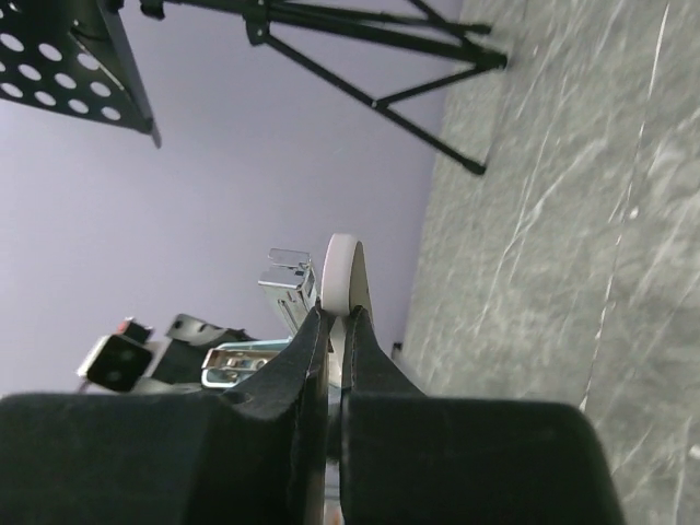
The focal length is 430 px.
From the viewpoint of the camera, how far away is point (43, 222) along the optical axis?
754 millimetres

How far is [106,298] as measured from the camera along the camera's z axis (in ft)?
2.545

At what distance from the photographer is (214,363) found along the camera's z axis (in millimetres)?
257

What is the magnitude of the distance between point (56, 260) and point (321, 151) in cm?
51.3

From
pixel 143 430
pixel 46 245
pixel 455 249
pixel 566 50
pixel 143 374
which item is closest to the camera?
pixel 143 430

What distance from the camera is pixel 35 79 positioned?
0.524m

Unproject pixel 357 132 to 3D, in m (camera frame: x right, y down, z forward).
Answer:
(-0.001, -0.235, 0.795)

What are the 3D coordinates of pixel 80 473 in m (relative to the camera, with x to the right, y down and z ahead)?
(-0.020, 0.015, 0.031)

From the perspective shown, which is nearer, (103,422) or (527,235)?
(103,422)

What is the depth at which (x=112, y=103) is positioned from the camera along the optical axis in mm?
534

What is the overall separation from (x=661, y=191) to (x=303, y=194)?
61.2cm

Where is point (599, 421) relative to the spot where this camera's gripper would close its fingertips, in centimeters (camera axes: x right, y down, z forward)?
(16.3, 8.7, 12.9)

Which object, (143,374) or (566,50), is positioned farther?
(566,50)

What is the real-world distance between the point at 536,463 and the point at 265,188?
79.1 cm

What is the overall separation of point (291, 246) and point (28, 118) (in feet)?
1.641

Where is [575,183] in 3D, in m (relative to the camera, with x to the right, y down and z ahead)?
(0.176, -0.062, 0.345)

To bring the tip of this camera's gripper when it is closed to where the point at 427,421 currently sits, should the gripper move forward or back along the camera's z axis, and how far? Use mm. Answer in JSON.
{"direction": "back", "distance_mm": 116}

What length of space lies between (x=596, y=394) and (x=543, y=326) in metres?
0.082

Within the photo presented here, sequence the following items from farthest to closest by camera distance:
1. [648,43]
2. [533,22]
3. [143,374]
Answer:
[533,22], [143,374], [648,43]

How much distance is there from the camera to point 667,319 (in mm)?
239

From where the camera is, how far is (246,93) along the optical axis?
0.770 metres

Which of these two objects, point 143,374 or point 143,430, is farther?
point 143,374

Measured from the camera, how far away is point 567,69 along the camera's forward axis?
385 millimetres

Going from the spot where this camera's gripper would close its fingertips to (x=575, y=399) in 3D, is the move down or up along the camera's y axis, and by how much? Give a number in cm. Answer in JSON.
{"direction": "down", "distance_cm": 8.1}

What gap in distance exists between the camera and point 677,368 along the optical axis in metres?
0.228

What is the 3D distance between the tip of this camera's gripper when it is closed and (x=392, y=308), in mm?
687

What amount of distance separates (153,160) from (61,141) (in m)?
0.157
